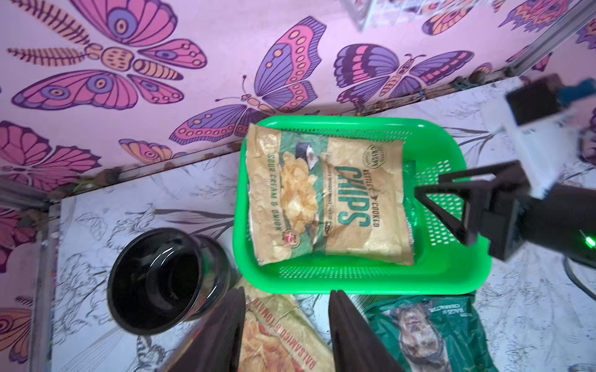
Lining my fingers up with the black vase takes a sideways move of 6 in left.
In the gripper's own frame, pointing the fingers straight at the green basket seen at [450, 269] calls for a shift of 10 in right and 7 in down.
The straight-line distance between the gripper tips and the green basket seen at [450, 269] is 14 in.
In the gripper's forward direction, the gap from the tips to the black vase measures 5 in.
